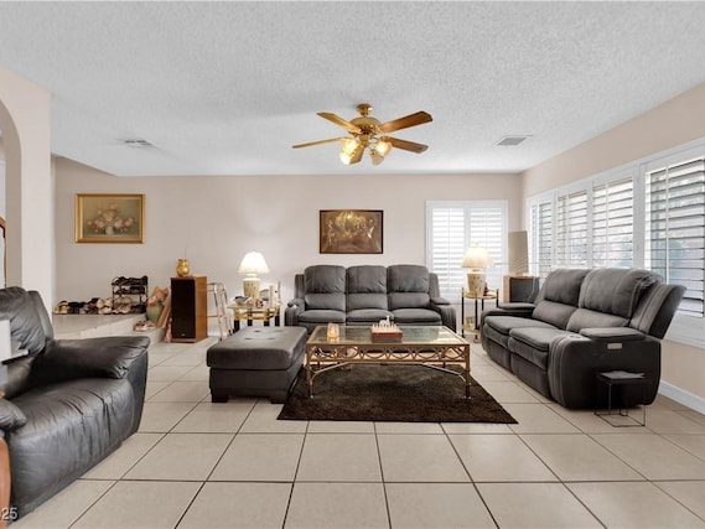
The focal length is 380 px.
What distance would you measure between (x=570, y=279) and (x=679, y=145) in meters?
1.51

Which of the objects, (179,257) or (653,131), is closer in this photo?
(653,131)

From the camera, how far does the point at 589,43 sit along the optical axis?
2.45 m

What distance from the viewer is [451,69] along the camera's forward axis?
2775 millimetres

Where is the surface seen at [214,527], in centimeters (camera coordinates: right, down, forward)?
(-60, 115, 164)

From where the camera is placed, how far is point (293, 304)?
16.3 feet

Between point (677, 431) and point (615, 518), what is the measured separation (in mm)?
1366

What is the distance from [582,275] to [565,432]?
201 cm

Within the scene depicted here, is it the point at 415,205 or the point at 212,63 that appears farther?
the point at 415,205

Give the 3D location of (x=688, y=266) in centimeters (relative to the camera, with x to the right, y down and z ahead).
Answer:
(271, 2, 312)

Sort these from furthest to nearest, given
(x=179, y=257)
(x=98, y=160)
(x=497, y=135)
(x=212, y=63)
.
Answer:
(x=179, y=257)
(x=98, y=160)
(x=497, y=135)
(x=212, y=63)

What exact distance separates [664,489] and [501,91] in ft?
9.36

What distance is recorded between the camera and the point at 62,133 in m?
4.06

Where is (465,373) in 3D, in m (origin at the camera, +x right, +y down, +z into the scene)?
(0.95, 0.92, 3.22)

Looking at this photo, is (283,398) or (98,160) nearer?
(283,398)

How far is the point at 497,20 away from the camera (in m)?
2.21

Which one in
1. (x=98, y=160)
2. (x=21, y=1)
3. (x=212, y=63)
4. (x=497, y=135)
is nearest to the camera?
(x=21, y=1)

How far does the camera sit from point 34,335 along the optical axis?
2.32 metres

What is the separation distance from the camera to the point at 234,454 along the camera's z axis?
227cm

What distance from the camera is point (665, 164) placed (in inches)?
131

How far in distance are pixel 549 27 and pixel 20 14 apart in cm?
308

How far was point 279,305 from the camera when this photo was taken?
18.4 ft

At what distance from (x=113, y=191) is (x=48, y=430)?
17.6ft
